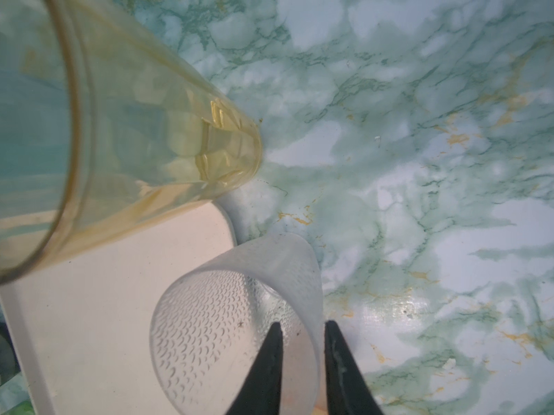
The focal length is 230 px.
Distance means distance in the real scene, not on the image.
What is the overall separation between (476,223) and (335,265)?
0.103 meters

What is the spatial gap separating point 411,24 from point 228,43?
0.131 metres

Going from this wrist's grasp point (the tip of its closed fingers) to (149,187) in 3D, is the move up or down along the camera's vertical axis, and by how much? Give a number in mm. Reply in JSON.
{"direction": "up", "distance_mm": 54}

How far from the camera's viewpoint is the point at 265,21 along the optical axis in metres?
0.170

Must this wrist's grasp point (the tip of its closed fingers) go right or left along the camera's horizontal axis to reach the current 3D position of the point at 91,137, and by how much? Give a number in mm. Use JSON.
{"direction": "left", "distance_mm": 48}

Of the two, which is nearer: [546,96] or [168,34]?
[546,96]

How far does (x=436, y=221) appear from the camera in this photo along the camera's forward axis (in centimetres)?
15.6

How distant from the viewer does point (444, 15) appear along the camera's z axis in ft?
0.449

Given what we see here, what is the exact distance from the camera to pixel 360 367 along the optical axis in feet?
0.623

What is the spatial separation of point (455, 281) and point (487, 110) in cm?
11.4

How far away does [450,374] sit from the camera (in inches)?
6.66

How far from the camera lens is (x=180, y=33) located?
7.48 inches

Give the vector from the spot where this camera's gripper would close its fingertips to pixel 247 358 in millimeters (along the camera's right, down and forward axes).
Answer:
(-26, 31, 40)

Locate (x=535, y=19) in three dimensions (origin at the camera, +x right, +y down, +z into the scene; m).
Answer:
(0.159, -0.109, 0.123)

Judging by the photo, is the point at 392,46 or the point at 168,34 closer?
the point at 392,46

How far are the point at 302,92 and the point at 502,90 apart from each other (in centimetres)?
13.2

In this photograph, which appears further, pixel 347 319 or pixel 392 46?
pixel 347 319

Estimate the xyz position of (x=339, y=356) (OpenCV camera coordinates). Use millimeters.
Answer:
(20, 43, 71)

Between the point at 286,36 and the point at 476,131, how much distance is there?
14.7cm

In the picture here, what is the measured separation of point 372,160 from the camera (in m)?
0.163

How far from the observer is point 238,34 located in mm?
177

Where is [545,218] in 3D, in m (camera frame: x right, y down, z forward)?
(0.180, 0.007, 0.137)

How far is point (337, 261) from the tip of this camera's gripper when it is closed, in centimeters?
9.5

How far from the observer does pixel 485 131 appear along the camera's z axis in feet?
0.458

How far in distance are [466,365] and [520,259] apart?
85 millimetres
